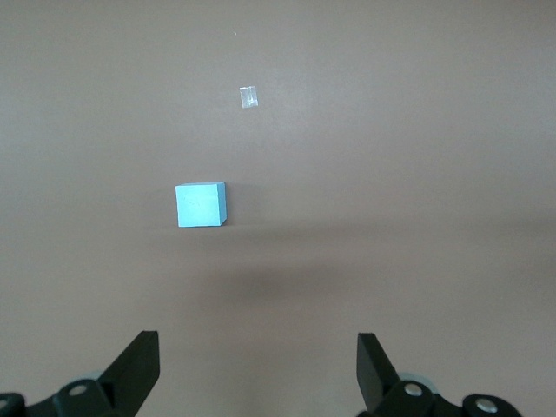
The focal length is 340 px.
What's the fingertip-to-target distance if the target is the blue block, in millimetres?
About 334 mm.
